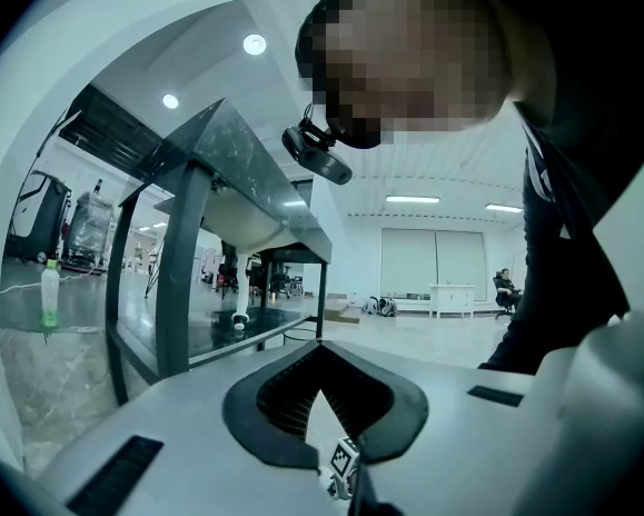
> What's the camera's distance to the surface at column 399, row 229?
5.08 m
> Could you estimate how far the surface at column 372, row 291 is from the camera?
5.03 m
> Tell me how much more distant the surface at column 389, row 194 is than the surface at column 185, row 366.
4.05 m
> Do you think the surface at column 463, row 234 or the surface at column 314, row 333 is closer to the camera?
the surface at column 314, row 333
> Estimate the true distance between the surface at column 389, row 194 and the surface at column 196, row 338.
4.86 m
